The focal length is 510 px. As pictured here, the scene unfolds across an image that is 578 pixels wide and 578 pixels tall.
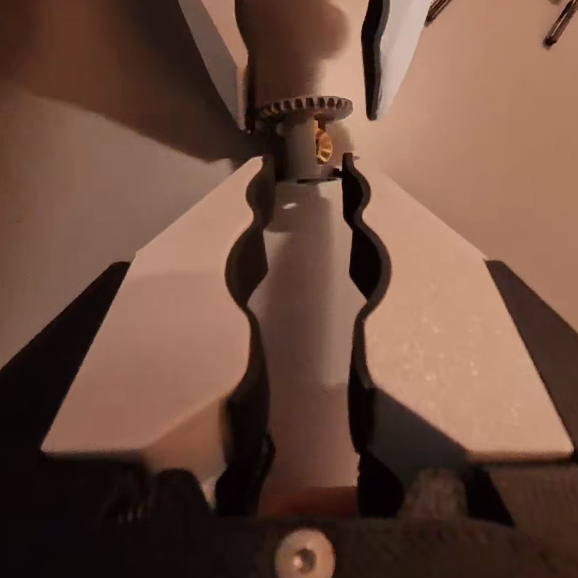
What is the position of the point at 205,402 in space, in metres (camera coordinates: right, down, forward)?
(-0.011, 0.015, 0.072)

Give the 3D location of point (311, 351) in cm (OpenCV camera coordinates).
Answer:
(0.7, 1.7, 15.3)

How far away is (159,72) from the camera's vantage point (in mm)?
151

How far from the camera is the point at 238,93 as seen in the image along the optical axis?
13.7cm

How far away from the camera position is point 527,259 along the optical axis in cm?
17.6

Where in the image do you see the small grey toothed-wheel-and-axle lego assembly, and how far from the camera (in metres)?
[304,128], 0.137 metres

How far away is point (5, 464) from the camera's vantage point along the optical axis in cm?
6.7

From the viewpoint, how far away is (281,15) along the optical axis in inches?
6.46

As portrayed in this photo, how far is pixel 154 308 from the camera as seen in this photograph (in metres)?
0.09

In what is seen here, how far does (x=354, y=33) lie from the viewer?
17.1cm

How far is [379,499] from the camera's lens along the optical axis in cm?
15.1
